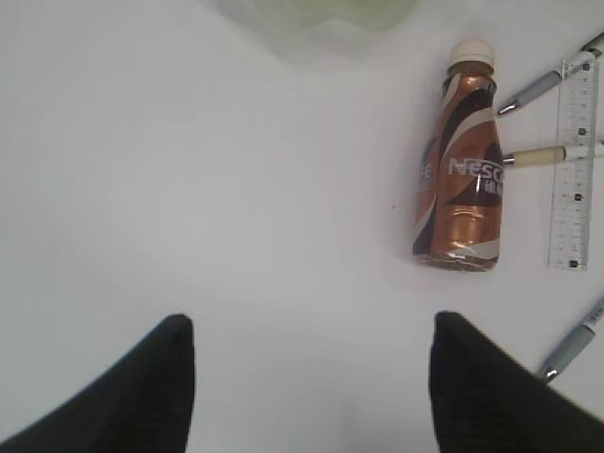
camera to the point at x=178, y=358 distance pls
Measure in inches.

4.1 in

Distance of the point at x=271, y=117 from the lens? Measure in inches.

16.6 in

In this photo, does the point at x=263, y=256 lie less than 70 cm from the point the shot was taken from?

Yes

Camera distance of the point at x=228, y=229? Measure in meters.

0.408 m

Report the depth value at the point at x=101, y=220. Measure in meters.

0.408 m

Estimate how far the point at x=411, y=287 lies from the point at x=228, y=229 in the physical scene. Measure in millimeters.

143 mm

